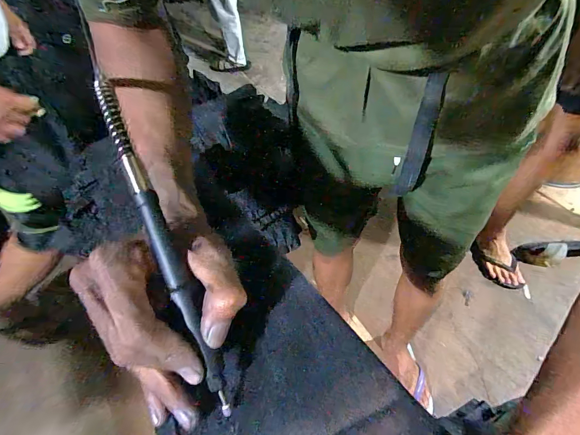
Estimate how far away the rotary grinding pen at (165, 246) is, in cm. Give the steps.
Opposite edges: (95, 81), (231, 411)
Physical span parallel to the image plane ≈ 22.6 cm
Span in pixels = √((231 − 95)² + (411 − 81)²) = 357 px
Focal length ≈ 350 px
Depth = focal length × physical span / span in pixels = 350 × 22.6 / 357 = 22.2 cm
